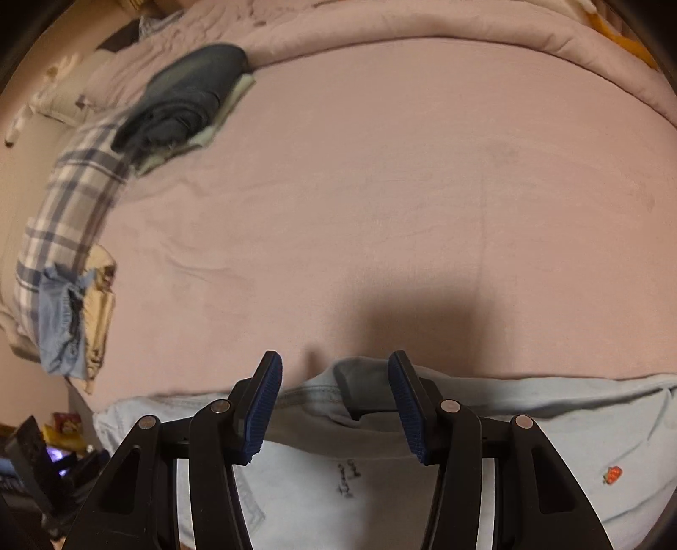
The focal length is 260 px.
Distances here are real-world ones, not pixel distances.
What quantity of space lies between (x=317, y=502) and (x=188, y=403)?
5.04 inches

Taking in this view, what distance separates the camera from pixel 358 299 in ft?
0.553

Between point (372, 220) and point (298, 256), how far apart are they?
0.198 feet

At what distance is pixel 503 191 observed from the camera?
0.515ft

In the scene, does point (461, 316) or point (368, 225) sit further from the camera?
point (368, 225)

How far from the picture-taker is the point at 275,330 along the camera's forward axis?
0.590 feet

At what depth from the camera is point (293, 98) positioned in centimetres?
27.8

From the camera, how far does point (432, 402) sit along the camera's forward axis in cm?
8.0

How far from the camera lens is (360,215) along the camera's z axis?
0.187m

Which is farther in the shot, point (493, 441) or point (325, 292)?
point (325, 292)

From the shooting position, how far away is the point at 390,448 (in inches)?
5.06

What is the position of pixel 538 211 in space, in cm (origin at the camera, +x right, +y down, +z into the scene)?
(14.8, -5.8, 14.4)

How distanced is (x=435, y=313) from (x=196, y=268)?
21.4cm

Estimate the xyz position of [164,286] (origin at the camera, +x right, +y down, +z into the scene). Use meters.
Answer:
(-0.189, -0.003, 0.240)

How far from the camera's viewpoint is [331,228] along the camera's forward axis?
0.192 meters

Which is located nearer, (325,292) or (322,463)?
(322,463)

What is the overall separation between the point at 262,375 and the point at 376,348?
8.0cm
